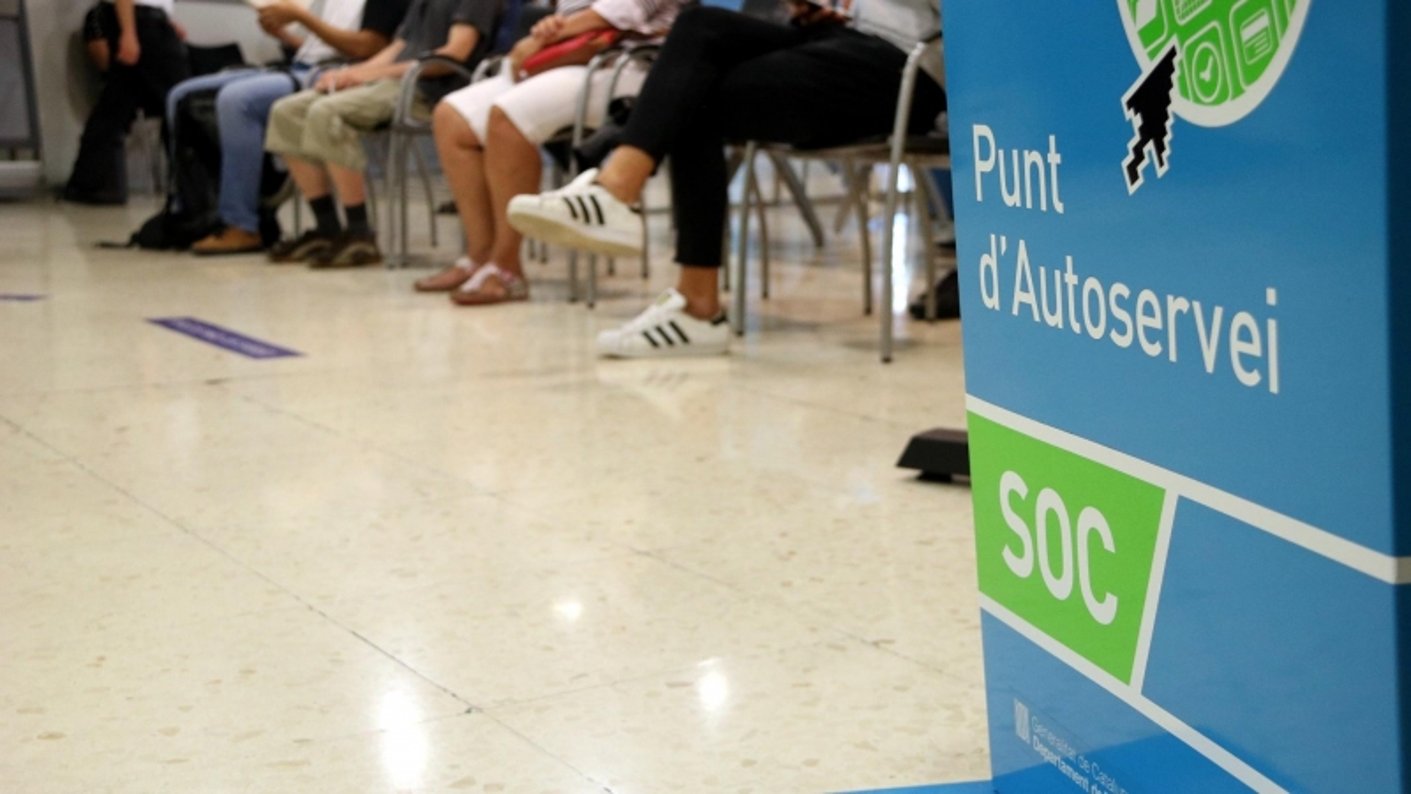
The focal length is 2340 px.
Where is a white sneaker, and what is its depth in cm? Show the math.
Location: (579, 217)
Edges: (510, 205), (642, 230)
Size in pixels = sqrt((642 - 510)**2 + (230 - 205)**2) = 134 px
Actual size ~ 25.5 cm
Distance = focal length * actual size / size in pixels = 2340 * 25.5 / 134 = 445.3 cm
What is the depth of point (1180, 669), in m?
2.494
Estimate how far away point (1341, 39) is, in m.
2.324
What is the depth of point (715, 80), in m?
4.625
